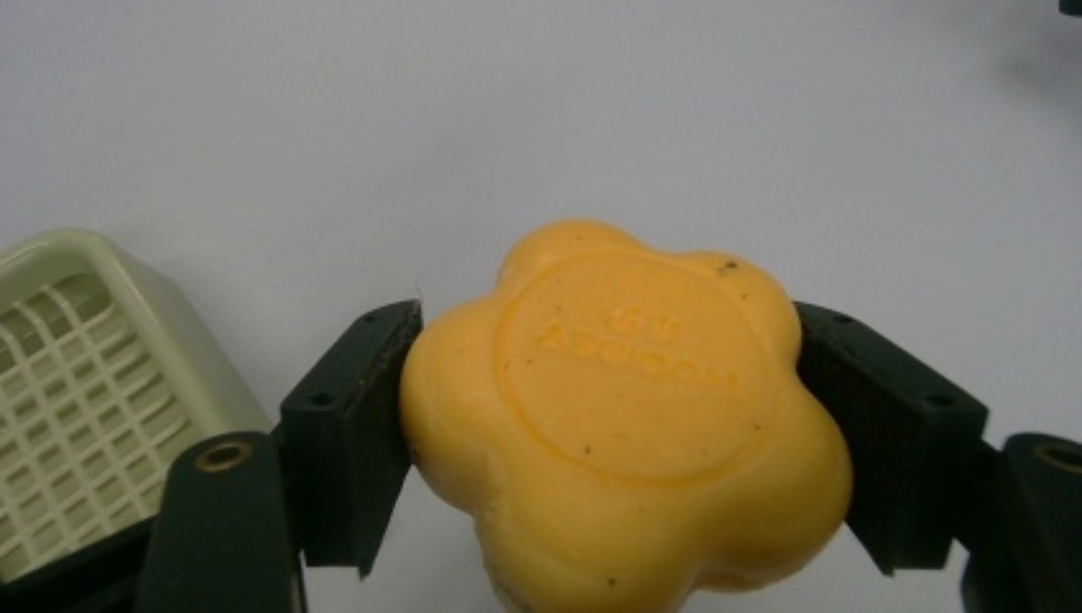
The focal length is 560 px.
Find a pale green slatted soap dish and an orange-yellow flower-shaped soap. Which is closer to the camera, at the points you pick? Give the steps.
Pale green slatted soap dish: pixel (121, 386), depth ≈ 16.7 cm
Orange-yellow flower-shaped soap: pixel (618, 427), depth ≈ 6.6 cm
Depths: 6.6 < 16.7
Closer to the camera: orange-yellow flower-shaped soap
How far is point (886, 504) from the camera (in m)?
0.070
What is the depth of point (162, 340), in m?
0.156
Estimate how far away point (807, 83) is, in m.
0.239
